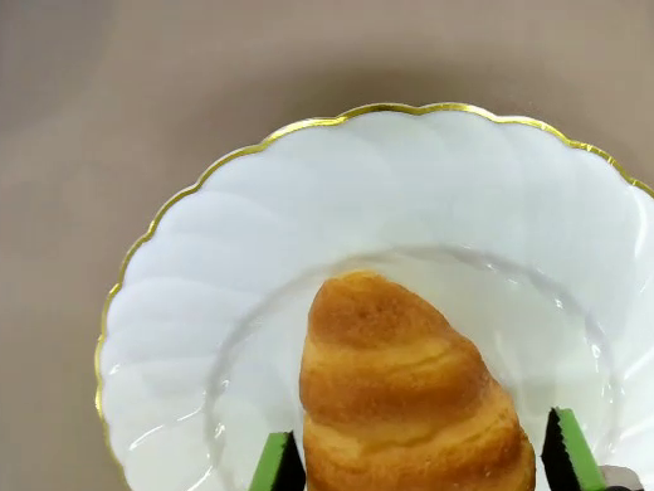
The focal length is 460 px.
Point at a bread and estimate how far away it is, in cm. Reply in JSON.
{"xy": [409, 446], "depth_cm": 10.7}
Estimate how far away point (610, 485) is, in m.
0.100
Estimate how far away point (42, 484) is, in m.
0.179
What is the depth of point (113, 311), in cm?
12.4
